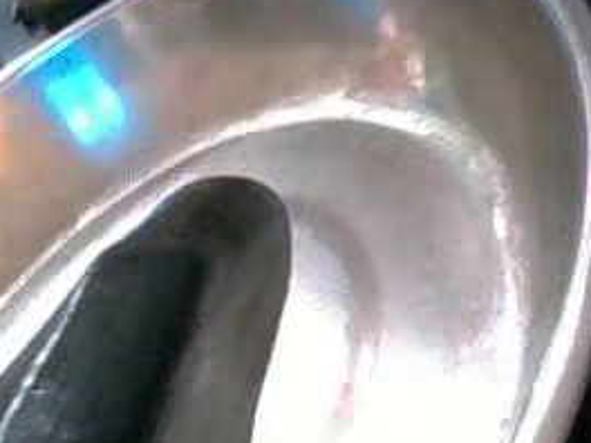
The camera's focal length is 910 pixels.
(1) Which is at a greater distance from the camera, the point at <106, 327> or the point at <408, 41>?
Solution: The point at <408, 41>.
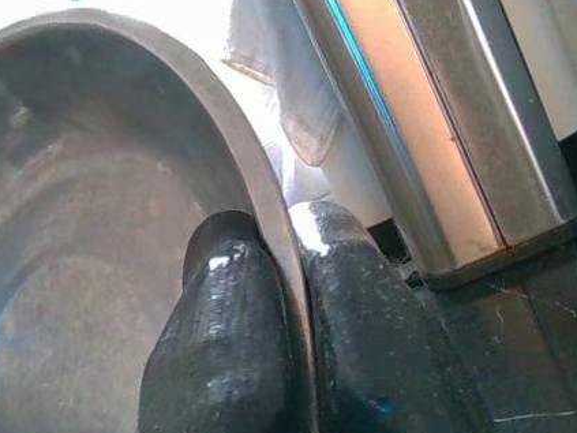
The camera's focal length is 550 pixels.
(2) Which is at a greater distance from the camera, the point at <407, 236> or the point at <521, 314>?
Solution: The point at <407, 236>.
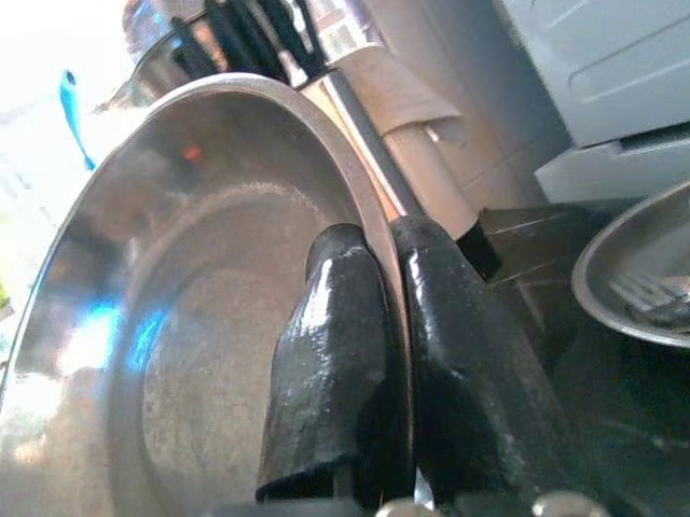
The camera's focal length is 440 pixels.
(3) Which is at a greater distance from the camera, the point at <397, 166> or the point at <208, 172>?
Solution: The point at <397, 166>.
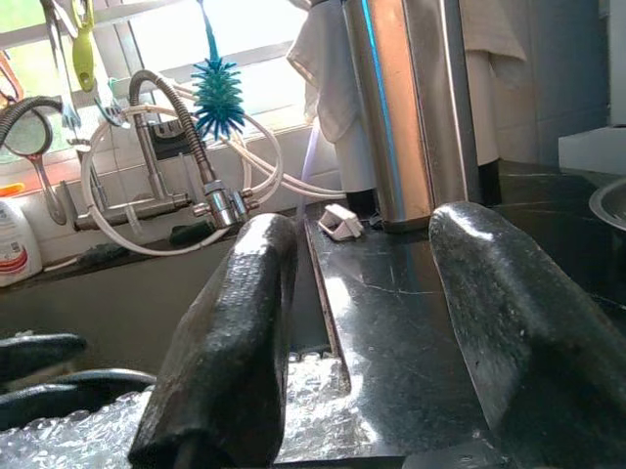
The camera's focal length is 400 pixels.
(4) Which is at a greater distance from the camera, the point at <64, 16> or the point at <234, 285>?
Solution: The point at <64, 16>.
